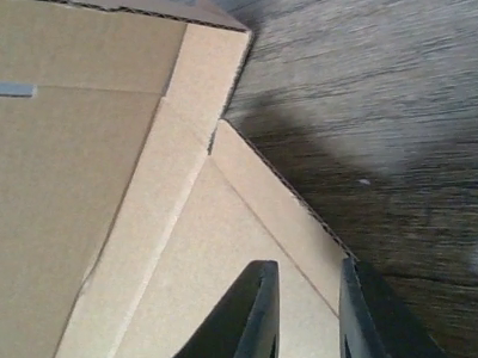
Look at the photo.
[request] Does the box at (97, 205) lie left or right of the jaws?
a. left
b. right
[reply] a
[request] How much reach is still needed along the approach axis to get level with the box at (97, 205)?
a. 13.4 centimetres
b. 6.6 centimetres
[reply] b
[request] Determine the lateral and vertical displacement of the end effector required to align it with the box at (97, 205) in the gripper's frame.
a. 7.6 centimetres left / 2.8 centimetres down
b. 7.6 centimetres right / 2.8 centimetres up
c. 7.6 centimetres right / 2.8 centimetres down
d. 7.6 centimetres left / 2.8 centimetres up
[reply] a
